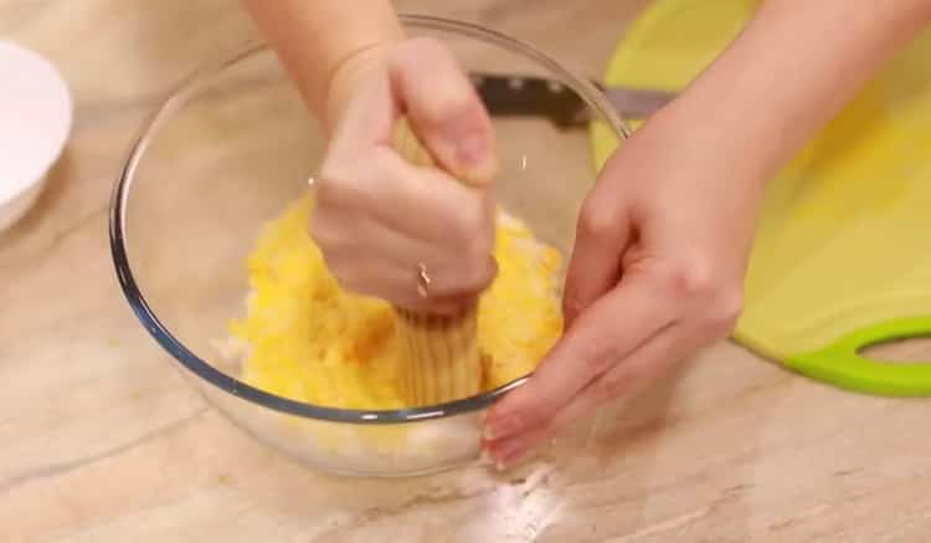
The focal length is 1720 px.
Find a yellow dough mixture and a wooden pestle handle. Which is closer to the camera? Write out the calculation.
Yellow dough mixture: at (361, 328), depth ~ 73.8 cm
Wooden pestle handle: at (435, 336), depth ~ 65.1 cm
Comparison: 65.1 < 73.8
Closer: wooden pestle handle
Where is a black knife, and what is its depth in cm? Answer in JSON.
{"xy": [560, 100], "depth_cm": 82.1}
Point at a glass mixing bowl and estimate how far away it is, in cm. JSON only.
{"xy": [252, 183], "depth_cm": 81.0}
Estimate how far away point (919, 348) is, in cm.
76.2
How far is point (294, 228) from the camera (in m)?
0.782
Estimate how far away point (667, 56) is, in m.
0.866
